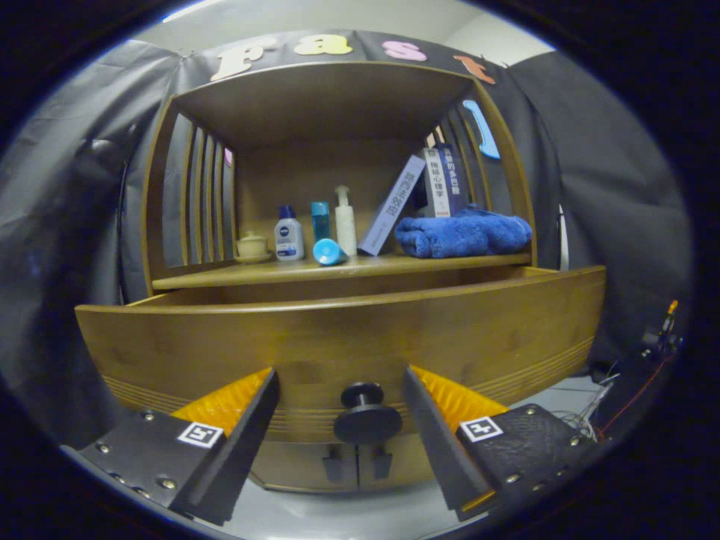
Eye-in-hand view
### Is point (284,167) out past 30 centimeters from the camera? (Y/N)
Y.

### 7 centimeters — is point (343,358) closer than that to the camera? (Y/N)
N.

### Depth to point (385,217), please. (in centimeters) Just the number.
46.1

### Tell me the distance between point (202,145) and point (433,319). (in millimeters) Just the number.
543

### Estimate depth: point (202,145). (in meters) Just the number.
0.367

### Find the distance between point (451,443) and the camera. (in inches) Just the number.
2.4

